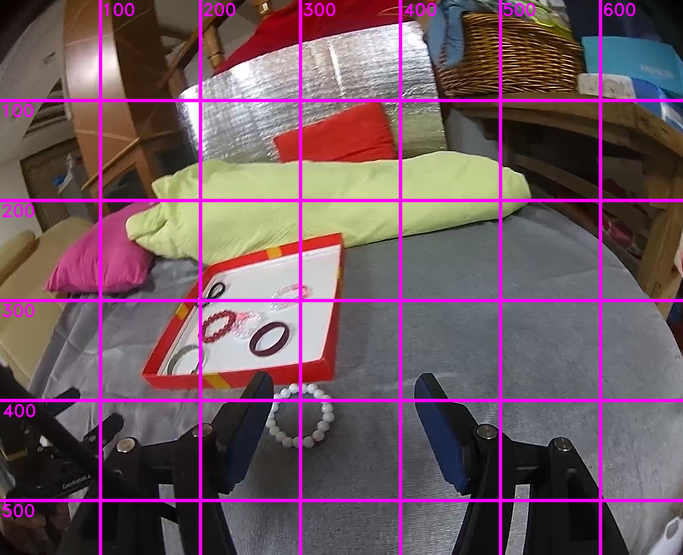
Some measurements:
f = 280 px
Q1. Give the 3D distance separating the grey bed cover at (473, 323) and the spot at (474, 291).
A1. about 2.1 in

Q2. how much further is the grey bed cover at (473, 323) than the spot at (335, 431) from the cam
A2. about 2.5 in

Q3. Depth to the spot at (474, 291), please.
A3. about 12.0 in

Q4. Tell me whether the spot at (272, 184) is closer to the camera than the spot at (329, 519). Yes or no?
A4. no

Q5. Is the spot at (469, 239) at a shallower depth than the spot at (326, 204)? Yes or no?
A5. yes

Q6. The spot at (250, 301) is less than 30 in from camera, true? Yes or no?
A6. yes

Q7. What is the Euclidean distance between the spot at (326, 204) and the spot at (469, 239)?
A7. about 9.7 in

